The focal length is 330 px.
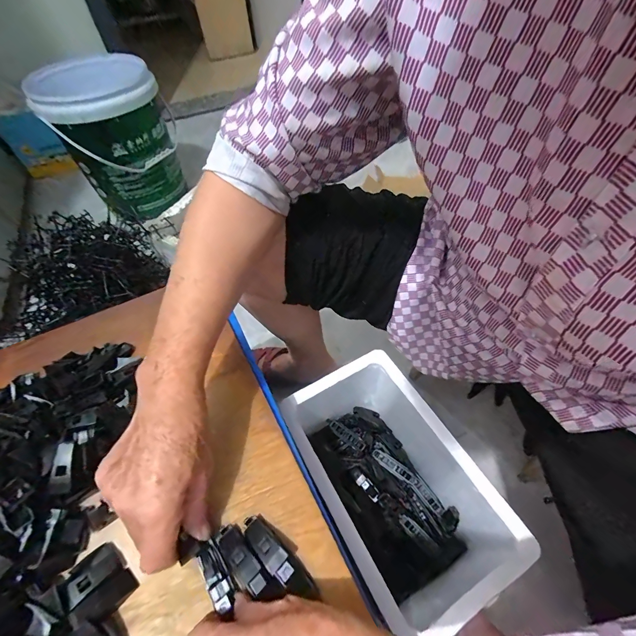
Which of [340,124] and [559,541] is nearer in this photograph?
[340,124]

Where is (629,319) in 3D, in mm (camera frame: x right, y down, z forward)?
(157, 1, 165)

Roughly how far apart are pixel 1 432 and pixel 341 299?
0.377 meters

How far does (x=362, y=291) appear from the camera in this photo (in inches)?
17.66

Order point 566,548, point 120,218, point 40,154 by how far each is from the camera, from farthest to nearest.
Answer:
1. point 40,154
2. point 120,218
3. point 566,548

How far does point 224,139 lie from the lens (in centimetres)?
26.9

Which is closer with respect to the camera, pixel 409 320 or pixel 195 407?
pixel 195 407

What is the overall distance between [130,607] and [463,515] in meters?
0.414

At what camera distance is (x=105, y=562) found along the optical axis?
26.9 cm

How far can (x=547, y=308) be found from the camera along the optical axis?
0.641 ft

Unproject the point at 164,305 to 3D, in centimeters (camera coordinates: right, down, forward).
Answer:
(-12.7, -1.0, 27.1)

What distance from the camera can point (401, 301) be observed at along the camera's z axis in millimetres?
404

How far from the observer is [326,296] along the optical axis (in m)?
0.441

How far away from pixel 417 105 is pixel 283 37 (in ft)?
0.394

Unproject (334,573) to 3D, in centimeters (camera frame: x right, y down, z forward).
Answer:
(1.3, 20.7, 26.6)

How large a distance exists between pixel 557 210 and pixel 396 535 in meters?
0.486

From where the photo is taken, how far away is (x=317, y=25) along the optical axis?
205 millimetres

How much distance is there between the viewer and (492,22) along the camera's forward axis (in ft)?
0.548

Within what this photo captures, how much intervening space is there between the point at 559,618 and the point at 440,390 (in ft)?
1.198

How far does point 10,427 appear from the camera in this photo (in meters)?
0.302

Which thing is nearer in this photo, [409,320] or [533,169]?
[533,169]

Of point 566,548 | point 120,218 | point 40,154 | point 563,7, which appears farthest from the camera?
point 40,154

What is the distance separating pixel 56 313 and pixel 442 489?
2.895 ft
